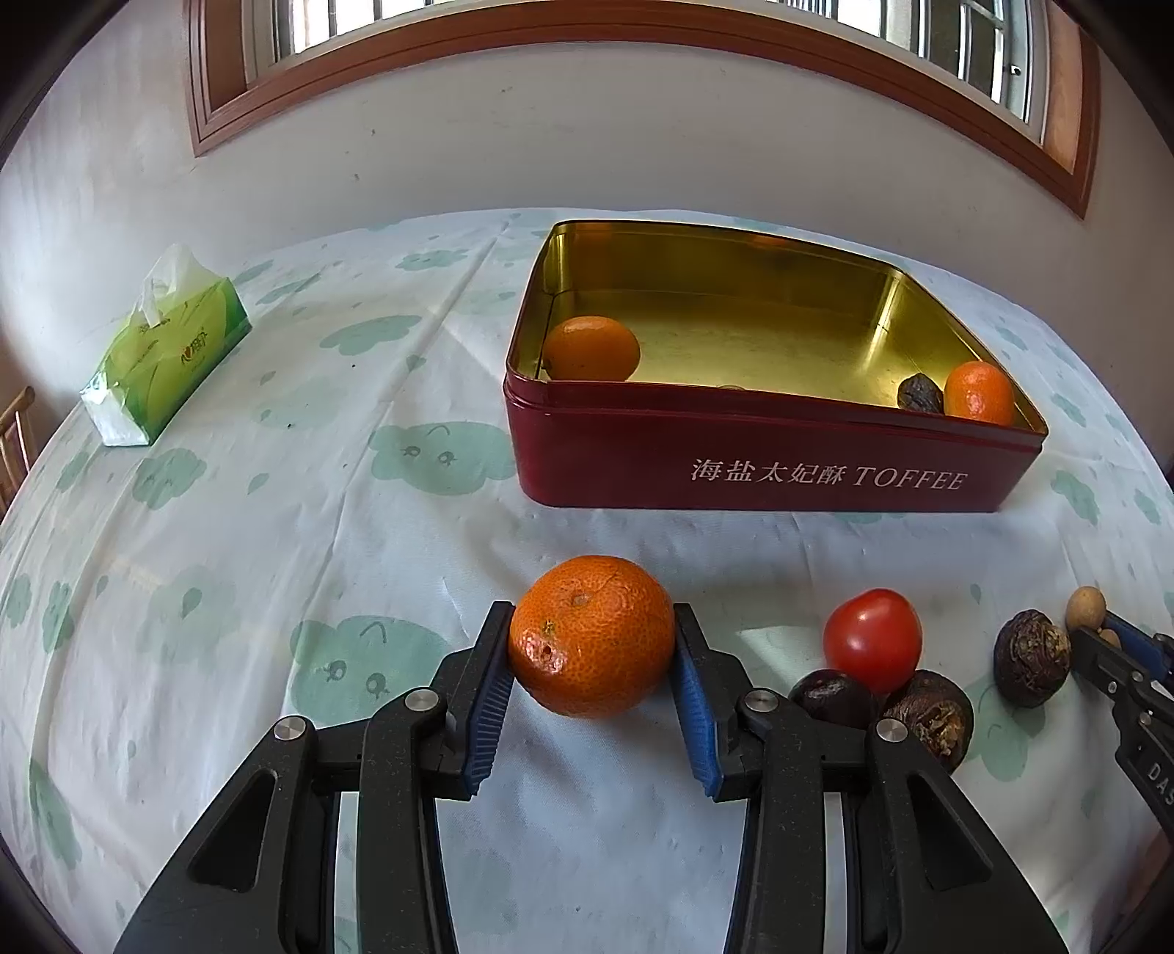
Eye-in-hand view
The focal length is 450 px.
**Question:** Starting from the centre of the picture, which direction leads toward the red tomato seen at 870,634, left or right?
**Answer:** Right

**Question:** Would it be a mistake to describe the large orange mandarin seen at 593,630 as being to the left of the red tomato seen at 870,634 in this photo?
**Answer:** No

